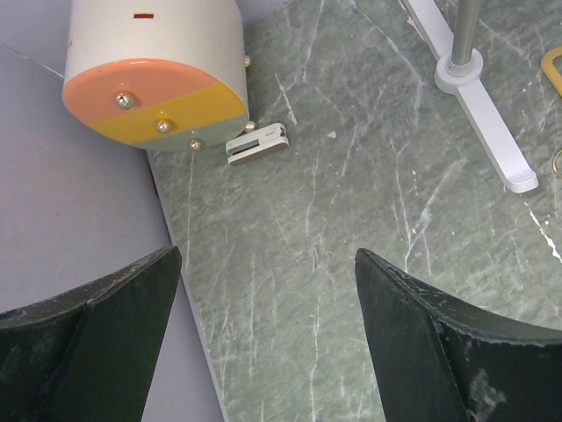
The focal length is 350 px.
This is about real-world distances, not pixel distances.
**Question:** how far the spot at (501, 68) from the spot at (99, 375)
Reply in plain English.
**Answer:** Around 0.566 m.

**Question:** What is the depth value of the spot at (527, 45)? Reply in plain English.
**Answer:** Its depth is about 0.457 m.

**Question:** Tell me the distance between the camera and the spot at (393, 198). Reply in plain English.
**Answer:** Roughly 0.490 m.

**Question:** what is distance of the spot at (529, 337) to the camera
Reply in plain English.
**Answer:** About 0.064 m from the camera.

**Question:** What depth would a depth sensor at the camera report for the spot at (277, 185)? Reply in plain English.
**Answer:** 0.558 m, roughly.

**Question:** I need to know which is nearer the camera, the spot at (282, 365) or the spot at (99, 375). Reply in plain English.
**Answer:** The spot at (99, 375) is closer to the camera.

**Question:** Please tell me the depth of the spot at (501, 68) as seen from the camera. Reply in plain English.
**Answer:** Maybe 0.464 m.

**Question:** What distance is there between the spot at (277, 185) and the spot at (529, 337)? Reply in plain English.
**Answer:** Around 0.501 m.

